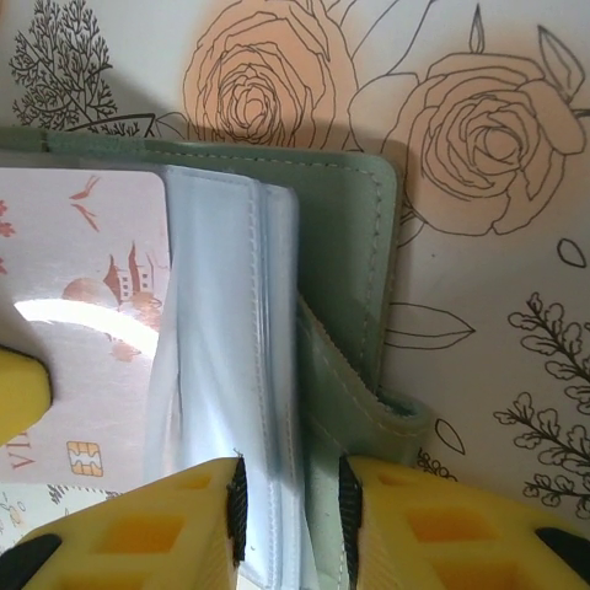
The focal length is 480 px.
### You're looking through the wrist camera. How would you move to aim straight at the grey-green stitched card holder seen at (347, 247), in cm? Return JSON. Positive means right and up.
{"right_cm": 0.9, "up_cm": 4.4}

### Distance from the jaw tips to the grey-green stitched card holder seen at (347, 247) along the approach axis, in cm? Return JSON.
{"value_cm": 1.0}

